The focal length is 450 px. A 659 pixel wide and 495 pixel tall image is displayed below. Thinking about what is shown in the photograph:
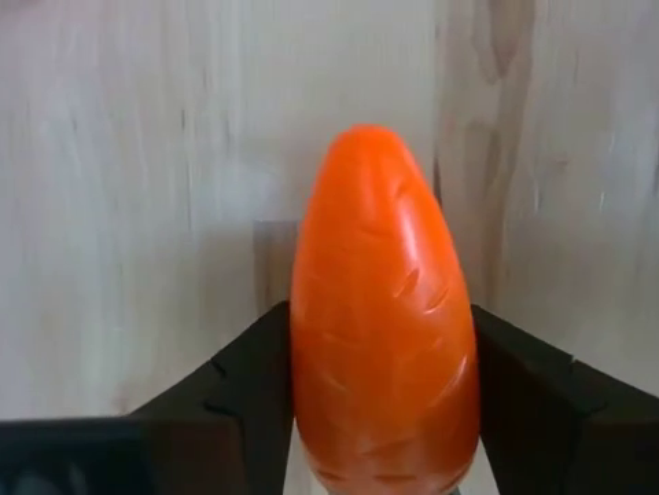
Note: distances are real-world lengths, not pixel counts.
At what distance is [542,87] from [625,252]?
4.5 centimetres

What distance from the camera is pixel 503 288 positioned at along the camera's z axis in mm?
108

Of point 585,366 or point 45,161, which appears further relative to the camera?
point 45,161

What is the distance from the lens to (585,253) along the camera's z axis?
0.350 ft

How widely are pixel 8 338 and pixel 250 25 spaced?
9.4 cm

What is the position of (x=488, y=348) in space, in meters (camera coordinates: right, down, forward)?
(0.031, 0.020, 0.087)

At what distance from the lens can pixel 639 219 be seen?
10.5 cm

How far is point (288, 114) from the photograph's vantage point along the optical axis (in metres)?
0.102

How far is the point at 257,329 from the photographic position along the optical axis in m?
0.088

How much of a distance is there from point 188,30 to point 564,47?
0.085m

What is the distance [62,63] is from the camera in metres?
0.101

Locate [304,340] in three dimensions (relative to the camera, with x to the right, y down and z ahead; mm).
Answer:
(-5, 17, 83)

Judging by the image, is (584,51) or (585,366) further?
(584,51)

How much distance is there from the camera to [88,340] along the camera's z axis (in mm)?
110

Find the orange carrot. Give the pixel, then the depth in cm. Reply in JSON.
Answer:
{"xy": [383, 316], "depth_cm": 7.7}

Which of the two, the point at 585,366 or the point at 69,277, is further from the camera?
the point at 69,277

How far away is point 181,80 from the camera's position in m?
0.102

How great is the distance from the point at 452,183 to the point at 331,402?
57mm
